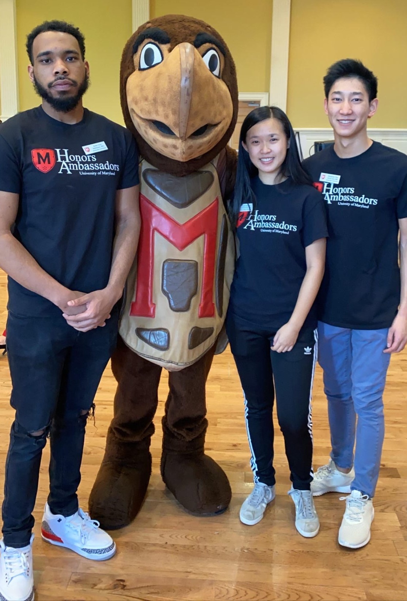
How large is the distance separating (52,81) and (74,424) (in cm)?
89

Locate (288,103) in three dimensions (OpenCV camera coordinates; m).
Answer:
(1.07, -2.46, 6.61)

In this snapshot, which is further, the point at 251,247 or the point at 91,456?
the point at 91,456

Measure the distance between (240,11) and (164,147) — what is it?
19.1 feet

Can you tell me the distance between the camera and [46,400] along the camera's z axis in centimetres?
133

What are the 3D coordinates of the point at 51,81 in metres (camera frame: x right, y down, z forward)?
(-0.36, -0.52, 1.25)

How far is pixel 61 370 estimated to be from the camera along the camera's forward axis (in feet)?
4.47

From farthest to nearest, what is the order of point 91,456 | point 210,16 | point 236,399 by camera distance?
point 210,16 → point 236,399 → point 91,456

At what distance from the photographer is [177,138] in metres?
1.42

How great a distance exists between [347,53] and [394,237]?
5812 mm

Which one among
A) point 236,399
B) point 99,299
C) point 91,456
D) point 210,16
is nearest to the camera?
point 99,299

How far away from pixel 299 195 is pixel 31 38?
30.8 inches

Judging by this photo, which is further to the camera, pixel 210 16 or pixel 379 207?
pixel 210 16

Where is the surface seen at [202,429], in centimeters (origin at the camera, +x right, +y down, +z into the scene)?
(0, 45, 186)

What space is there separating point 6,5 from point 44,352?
22.4 feet

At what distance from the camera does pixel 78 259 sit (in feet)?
4.25

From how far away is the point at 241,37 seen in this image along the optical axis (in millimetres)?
6441

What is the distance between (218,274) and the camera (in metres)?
1.59

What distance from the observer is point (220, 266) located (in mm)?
1597

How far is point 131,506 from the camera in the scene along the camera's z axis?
66.1 inches

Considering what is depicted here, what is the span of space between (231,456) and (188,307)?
813 mm

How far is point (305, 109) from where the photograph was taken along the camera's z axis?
6605 millimetres
